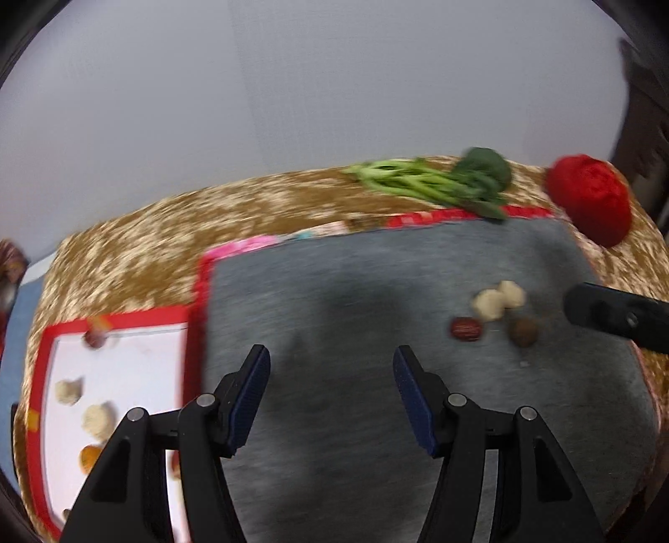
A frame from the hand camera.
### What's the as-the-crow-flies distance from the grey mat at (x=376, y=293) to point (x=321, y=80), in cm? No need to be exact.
I get 24 centimetres.

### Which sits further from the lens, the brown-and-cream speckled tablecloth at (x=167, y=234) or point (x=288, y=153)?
The farther one is point (x=288, y=153).

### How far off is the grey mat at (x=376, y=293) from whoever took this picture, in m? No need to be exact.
0.20 metres or so.

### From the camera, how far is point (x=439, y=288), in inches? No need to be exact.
The depth is 8 inches.

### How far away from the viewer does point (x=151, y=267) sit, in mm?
Estimated at 228 millimetres.

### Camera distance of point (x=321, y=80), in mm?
226 millimetres from the camera.

